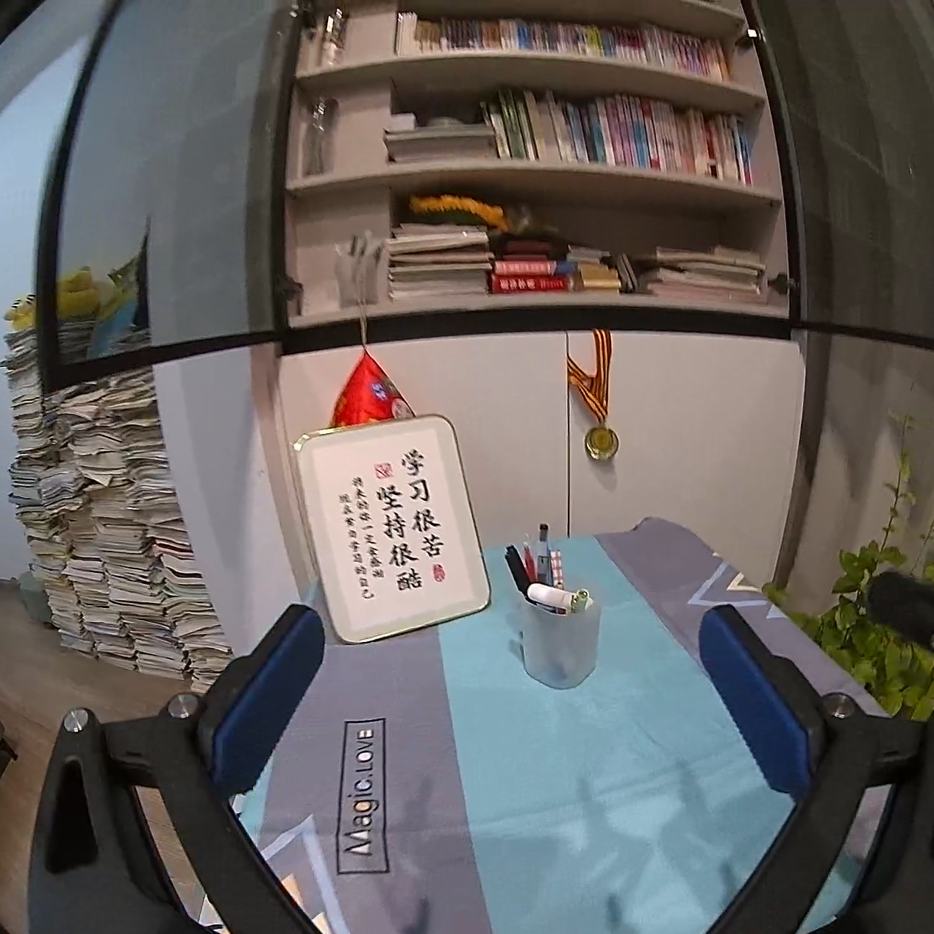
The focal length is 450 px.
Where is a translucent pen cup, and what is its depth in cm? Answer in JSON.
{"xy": [557, 642], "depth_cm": 38.5}
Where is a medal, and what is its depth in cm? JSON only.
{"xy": [602, 443], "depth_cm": 80.5}
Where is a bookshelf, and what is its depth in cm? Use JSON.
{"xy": [635, 210], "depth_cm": 93.7}
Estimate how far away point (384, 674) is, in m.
0.421
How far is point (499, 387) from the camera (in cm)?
77.1
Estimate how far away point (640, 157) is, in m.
0.774
